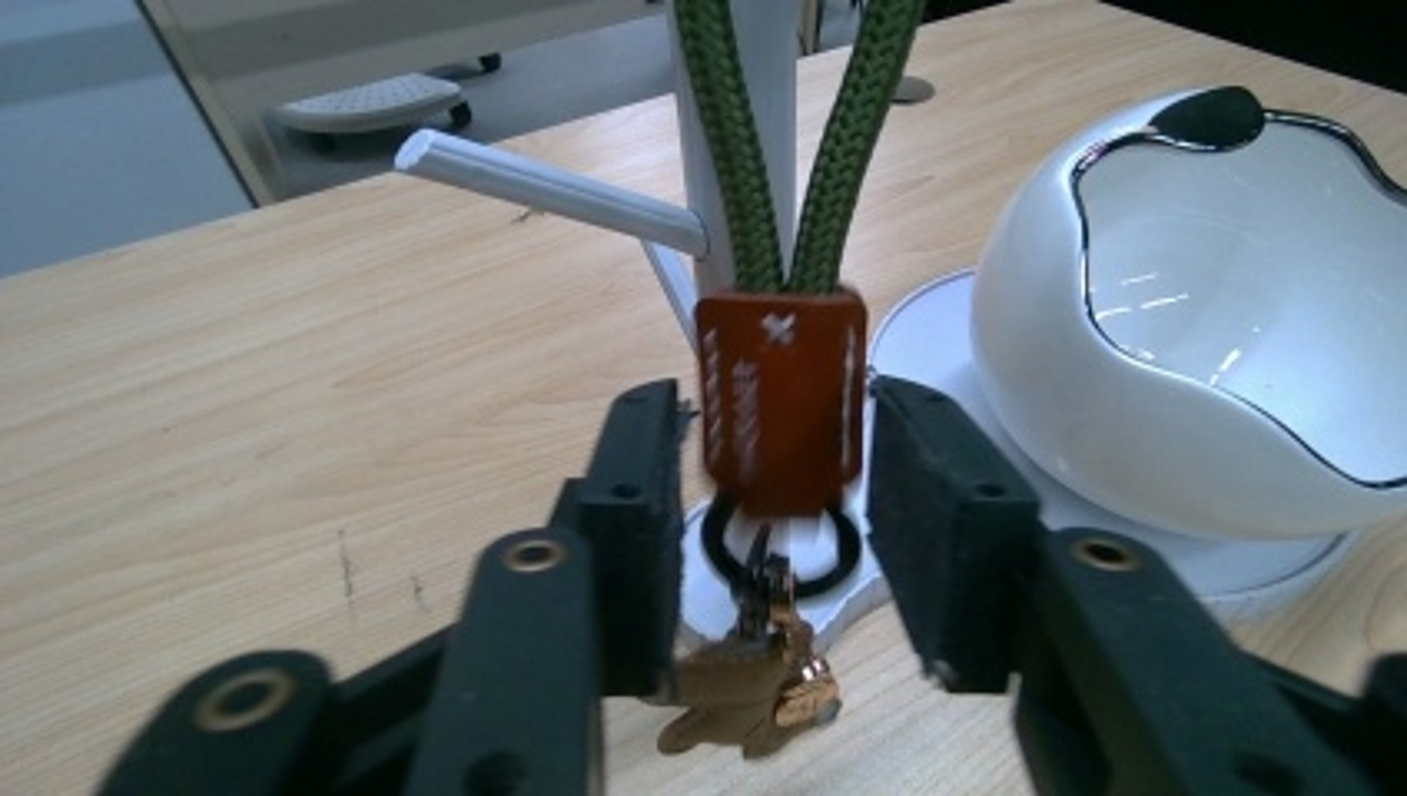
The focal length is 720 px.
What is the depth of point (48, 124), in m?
1.133
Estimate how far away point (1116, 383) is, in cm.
17.6
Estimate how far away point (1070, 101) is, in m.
0.466
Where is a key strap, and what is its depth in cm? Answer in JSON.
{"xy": [781, 399], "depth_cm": 9.6}
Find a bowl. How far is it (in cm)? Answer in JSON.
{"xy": [1212, 316], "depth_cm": 24.9}
